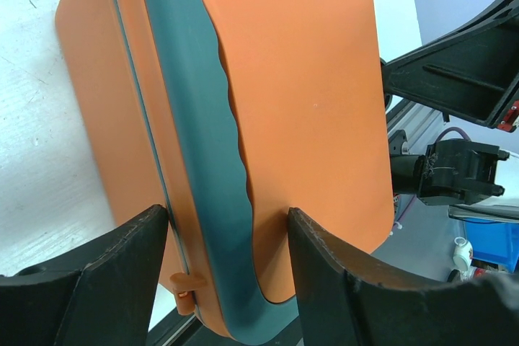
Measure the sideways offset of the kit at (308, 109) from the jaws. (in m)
right 0.040 m

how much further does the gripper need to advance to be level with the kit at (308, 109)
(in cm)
approx. 4.2 cm

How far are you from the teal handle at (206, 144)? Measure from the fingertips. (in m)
approx. 0.044 m

